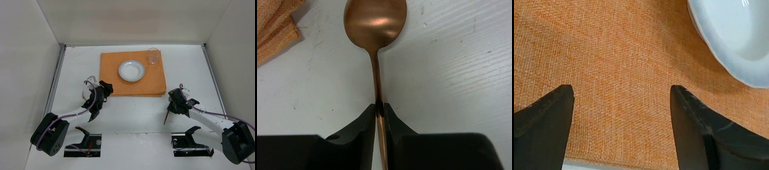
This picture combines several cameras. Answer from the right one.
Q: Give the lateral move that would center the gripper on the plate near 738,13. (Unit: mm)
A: Right 122 millimeters.
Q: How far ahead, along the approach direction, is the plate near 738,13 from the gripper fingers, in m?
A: 0.173 meters.
